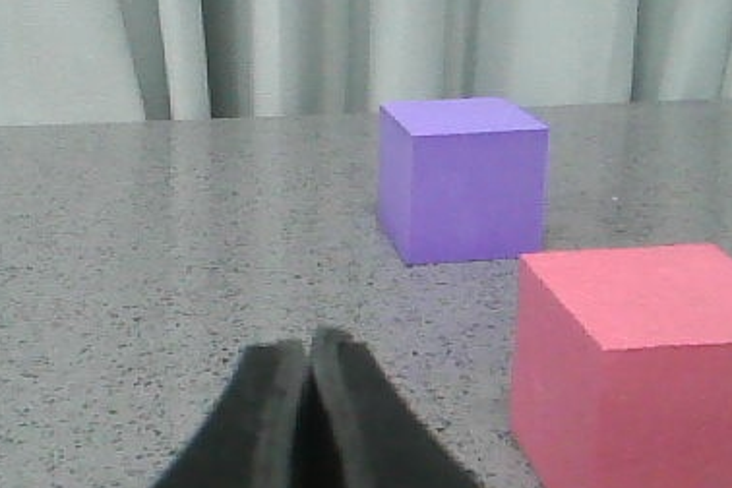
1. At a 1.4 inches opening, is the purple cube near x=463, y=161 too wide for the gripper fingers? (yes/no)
yes
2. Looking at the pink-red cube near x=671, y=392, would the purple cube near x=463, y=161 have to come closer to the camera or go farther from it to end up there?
closer
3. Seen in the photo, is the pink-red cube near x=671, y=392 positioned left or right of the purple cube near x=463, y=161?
right
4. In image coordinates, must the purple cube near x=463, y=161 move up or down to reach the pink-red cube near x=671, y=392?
down
